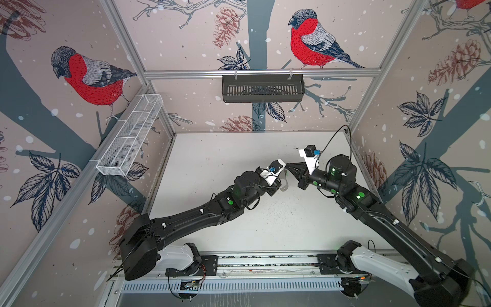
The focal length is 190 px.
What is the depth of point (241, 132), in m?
1.301
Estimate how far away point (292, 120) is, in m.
1.237
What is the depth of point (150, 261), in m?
0.433
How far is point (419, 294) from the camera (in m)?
0.423
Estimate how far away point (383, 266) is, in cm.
53.4
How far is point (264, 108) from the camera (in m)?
1.180
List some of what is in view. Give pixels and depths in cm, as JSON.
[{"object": "aluminium base rail", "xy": [242, 273], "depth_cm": 73.6}]
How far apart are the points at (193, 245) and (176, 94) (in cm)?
81.4
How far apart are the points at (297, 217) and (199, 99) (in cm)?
85.1
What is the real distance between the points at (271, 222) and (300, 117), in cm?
69.4
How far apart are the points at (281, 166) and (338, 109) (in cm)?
80.1
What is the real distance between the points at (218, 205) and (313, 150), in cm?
33.6
